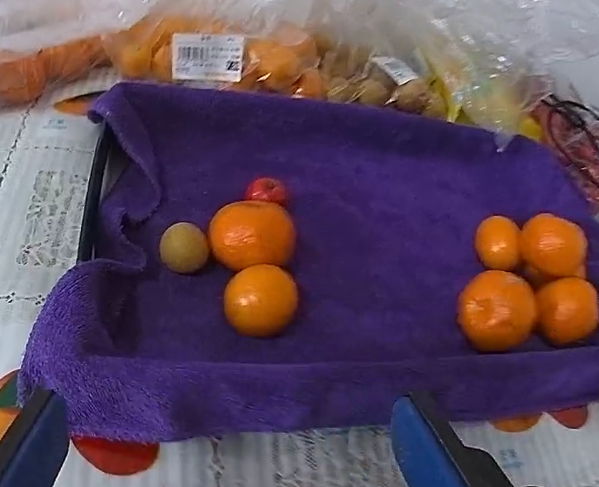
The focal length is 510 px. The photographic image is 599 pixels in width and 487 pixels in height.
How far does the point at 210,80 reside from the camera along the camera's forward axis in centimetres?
37.7

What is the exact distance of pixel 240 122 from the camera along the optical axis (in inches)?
13.04

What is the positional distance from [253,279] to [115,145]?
0.447 feet

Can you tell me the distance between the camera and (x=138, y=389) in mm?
171

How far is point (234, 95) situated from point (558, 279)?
23.4cm

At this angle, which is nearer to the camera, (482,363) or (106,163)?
(482,363)

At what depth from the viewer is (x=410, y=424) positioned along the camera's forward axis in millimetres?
102

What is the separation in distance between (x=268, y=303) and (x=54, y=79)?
25.9 cm

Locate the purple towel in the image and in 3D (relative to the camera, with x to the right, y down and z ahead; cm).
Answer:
(371, 193), at (4.8, -3.3, 33.5)

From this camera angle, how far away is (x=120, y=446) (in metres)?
0.18

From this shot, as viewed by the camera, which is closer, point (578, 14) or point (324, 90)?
point (578, 14)

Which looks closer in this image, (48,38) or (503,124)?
(48,38)

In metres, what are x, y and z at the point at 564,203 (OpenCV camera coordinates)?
(0.200, -0.031, 0.344)

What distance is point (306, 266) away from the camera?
0.902ft

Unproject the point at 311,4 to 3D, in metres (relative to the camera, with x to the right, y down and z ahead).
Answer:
(0.013, -0.175, 0.345)

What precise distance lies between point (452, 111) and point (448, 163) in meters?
0.06

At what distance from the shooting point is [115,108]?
0.28m

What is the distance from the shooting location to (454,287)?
0.960 feet
